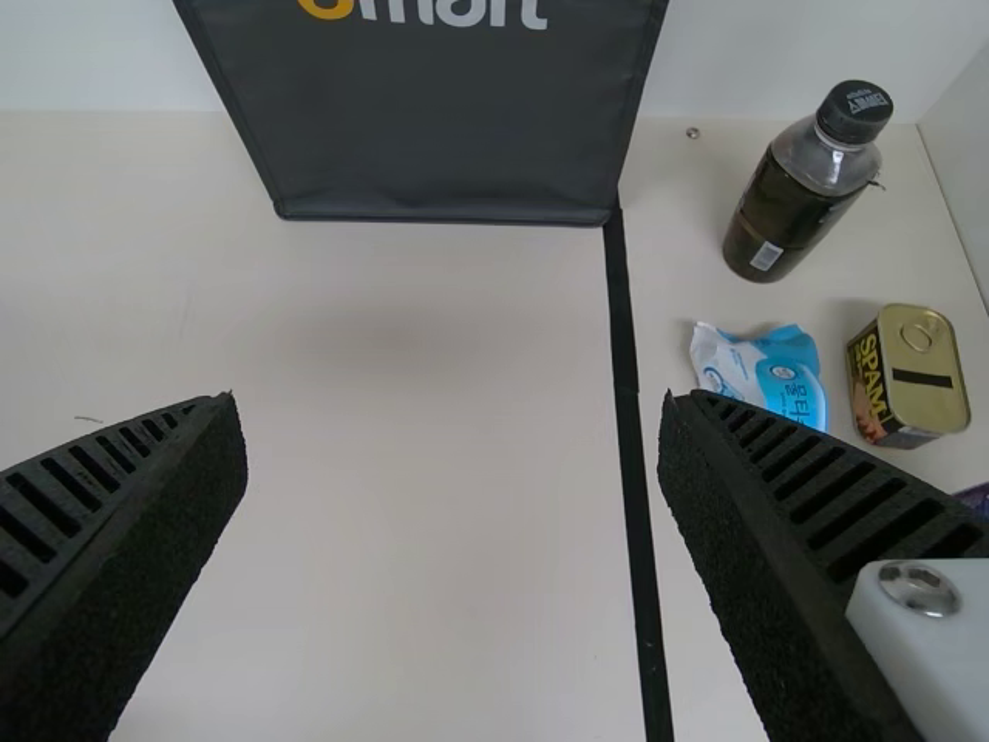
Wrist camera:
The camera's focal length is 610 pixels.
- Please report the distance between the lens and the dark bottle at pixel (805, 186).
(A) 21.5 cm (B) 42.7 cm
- (B) 42.7 cm
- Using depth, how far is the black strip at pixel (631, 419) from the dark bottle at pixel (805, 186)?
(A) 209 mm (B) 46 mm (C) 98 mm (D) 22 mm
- (A) 209 mm
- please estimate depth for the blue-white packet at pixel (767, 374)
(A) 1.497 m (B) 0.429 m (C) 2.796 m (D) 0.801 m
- (B) 0.429 m
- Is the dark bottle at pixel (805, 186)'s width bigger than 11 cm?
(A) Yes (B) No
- (B) No
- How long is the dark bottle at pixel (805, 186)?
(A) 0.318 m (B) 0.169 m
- (B) 0.169 m
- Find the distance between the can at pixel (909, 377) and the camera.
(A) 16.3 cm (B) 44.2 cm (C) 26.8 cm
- (B) 44.2 cm
